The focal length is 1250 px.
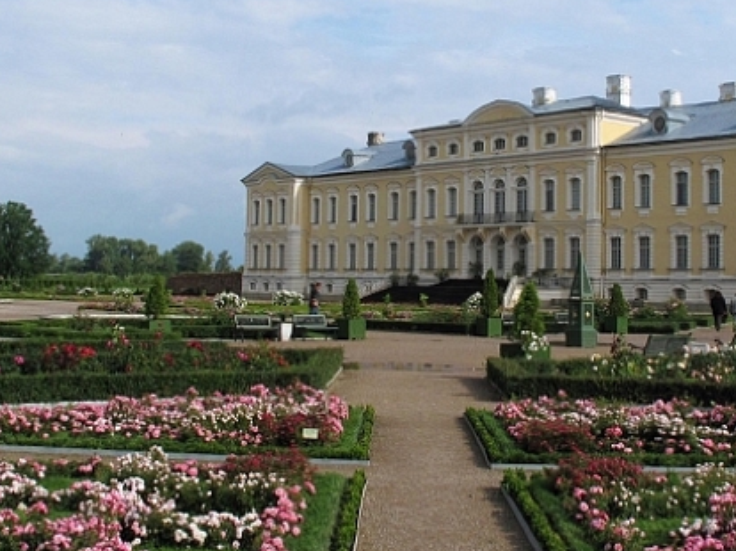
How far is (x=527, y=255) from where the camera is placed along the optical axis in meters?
51.9

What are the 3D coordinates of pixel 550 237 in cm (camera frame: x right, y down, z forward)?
(747, -156, 5104)

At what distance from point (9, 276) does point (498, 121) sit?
30.3m

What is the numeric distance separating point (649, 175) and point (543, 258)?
6.16m

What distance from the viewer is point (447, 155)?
182 ft

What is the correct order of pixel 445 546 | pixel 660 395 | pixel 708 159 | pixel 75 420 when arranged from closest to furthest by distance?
pixel 445 546 < pixel 75 420 < pixel 660 395 < pixel 708 159

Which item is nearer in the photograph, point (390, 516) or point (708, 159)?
point (390, 516)

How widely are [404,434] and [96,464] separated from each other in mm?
3769

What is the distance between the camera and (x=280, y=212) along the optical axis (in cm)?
6448

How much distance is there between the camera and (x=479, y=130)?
53.7 m

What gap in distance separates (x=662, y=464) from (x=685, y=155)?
37686mm

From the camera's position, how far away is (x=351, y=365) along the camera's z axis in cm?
1815

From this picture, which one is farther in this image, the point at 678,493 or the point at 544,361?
the point at 544,361

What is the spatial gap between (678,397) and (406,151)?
46.6 metres

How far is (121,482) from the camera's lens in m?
8.45

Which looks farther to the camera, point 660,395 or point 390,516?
point 660,395

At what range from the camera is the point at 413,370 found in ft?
61.5

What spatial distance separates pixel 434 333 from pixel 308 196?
35.6 meters

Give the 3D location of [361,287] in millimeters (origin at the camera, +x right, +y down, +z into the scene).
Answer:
(-282, 531, 59570)

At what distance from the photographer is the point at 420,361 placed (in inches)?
800

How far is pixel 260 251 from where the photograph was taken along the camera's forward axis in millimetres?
65622

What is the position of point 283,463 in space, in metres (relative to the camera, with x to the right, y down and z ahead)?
(-0.59, 1.31, 8.96)

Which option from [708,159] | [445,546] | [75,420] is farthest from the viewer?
[708,159]
